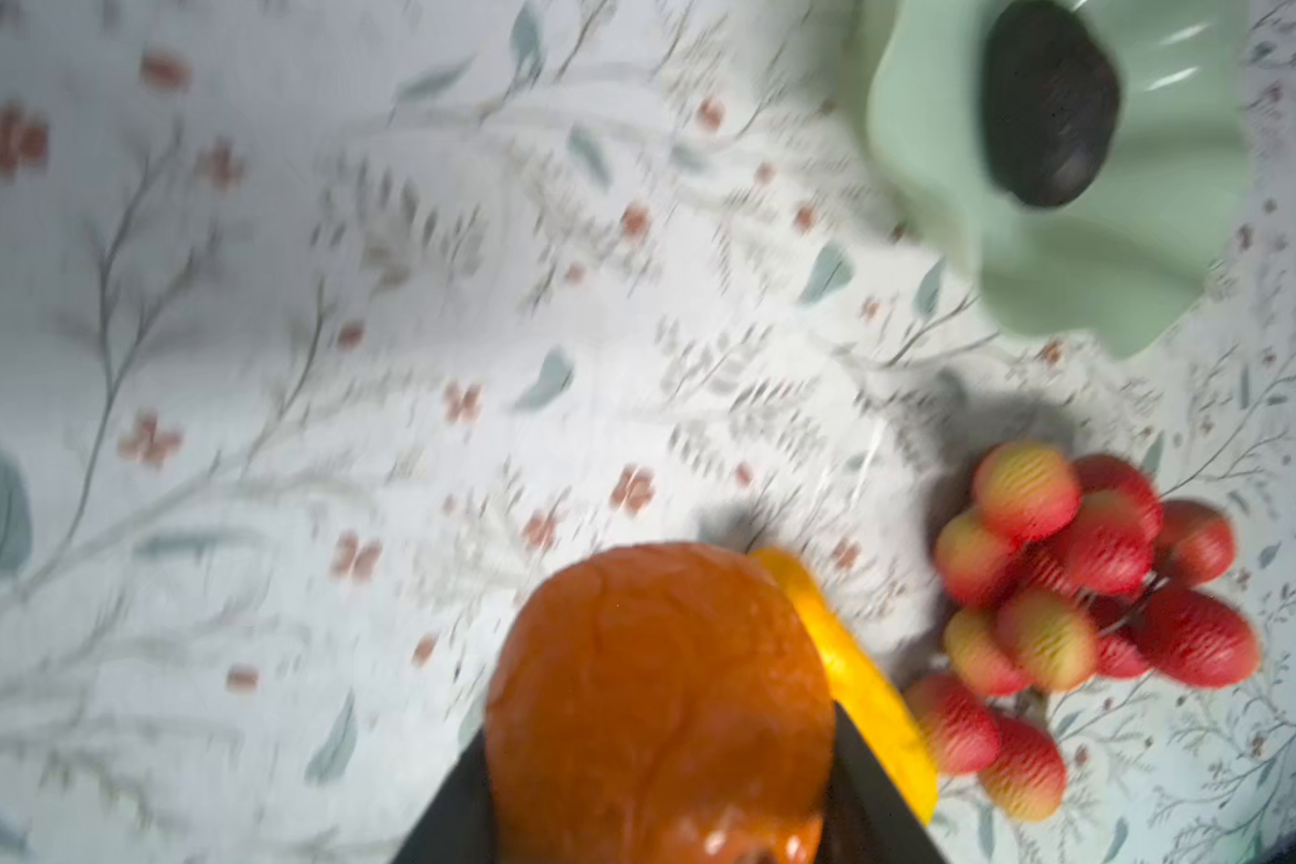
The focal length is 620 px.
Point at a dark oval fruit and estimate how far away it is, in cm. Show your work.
Pixel: (1048, 103)
Endpoints: (1051, 0), (1051, 207)
Size in pixels = 207 − 0 = 207 px
Actual size ≈ 9.0 cm
Depth = focal length × actual size / size in pixels = 620 × 9.0 / 207 = 27.0 cm
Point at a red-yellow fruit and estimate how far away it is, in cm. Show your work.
Pixel: (1023, 782)
Endpoints: (993, 763), (1066, 785)
Size in pixels = √((1066 − 993)² + (785 − 763)²) = 76 px
Actual size ≈ 3.0 cm
Depth = focal length × actual size / size in pixels = 620 × 3.0 / 76 = 24.5 cm
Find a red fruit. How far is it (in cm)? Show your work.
Pixel: (1194, 637)
Endpoints: (1181, 682), (1217, 599)
Size in pixels = √((1217 − 1181)² + (682 − 599)²) = 90 px
Actual size ≈ 3.4 cm
Depth = focal length × actual size / size in pixels = 620 × 3.4 / 90 = 23.4 cm
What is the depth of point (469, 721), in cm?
20.5
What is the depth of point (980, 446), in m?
0.305
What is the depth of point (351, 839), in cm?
19.1
